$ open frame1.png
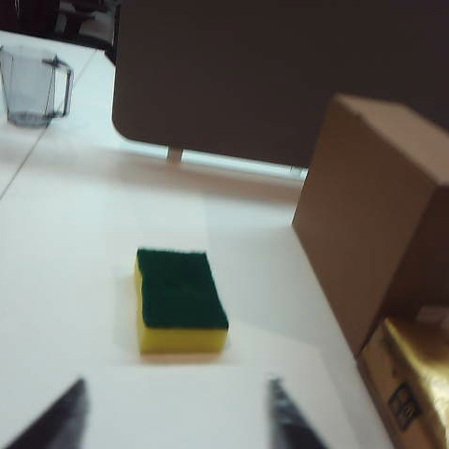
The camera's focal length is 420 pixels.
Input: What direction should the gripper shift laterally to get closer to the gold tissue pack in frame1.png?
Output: right
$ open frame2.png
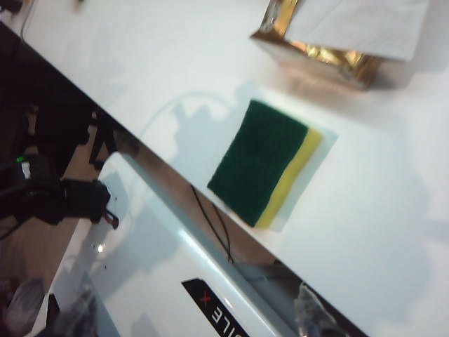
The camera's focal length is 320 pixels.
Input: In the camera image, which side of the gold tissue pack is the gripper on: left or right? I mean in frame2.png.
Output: left
